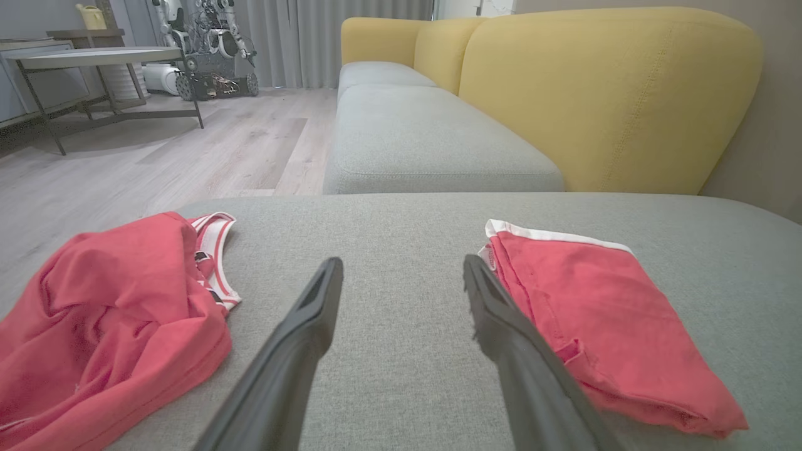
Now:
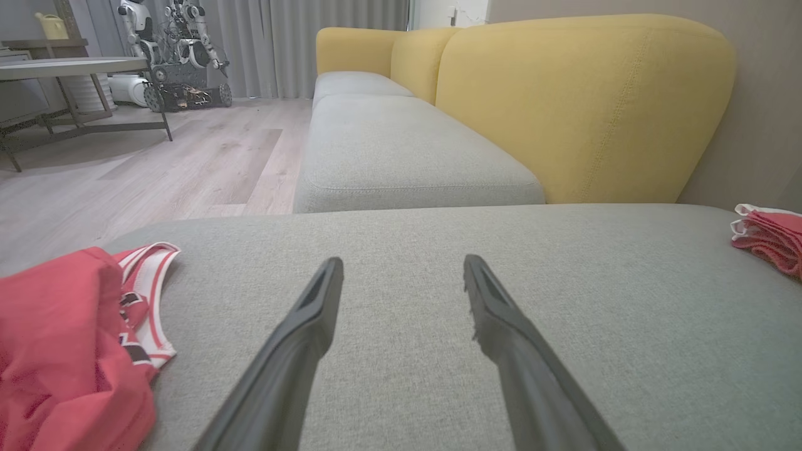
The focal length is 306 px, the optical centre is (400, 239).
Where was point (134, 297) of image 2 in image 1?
[203, 255]
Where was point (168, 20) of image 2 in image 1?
[198, 11]
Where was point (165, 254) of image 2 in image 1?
[224, 222]
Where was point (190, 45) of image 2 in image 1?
[220, 35]
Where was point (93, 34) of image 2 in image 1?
[128, 24]
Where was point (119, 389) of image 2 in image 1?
[209, 316]
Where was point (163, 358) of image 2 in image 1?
[232, 303]
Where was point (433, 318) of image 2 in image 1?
[456, 282]
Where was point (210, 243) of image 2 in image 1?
[259, 216]
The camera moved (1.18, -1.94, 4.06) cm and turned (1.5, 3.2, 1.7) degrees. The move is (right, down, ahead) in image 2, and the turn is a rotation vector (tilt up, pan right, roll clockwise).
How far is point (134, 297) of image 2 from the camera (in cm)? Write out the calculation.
Match in image 1: (203, 255)
Lens distortion: too large to triangulate
Depth by eye ~ 25.1 cm
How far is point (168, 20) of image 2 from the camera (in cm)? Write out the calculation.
Match in image 1: (198, 11)
Lens distortion: too large to triangulate
Depth by eye ~ 257.3 cm
